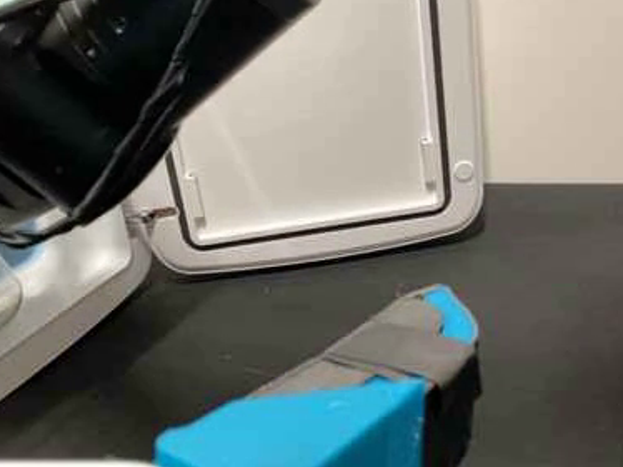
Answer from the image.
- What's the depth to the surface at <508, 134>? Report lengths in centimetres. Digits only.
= 69.4
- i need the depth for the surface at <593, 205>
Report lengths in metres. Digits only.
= 0.636
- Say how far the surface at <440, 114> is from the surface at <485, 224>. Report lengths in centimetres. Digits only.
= 11.5
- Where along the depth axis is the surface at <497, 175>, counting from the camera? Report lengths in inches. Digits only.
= 28.2
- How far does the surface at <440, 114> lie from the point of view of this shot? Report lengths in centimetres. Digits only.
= 57.0
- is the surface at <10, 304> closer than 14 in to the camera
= no
